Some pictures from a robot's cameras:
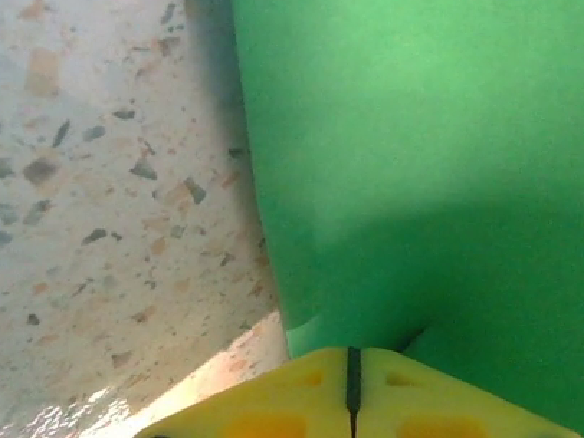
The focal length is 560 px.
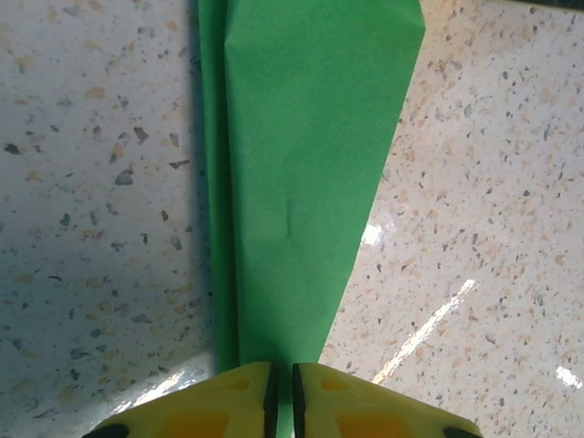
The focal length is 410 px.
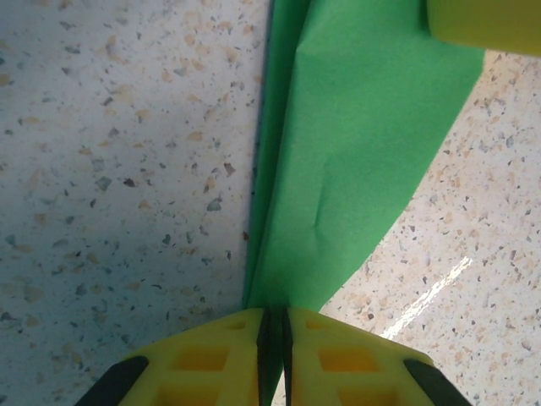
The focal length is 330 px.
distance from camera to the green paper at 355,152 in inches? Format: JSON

{"estimate_in": 3.5}

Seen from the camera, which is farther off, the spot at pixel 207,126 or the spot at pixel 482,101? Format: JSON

{"estimate": "spot at pixel 482,101"}

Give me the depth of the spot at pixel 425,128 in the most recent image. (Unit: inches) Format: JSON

{"estimate_in": 3.7}

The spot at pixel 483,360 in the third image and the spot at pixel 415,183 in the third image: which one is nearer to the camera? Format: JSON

{"estimate": "spot at pixel 415,183 in the third image"}

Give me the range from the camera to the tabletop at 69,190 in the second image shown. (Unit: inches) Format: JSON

{"estimate_in": 3.3}

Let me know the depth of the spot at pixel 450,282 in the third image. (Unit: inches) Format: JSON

{"estimate_in": 4.4}

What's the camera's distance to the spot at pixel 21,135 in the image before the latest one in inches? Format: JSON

{"estimate_in": 3.1}

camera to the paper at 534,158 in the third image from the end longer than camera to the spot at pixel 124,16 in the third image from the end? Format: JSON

{"estimate": true}

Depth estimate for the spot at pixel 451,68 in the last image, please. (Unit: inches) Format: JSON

{"estimate_in": 3.6}

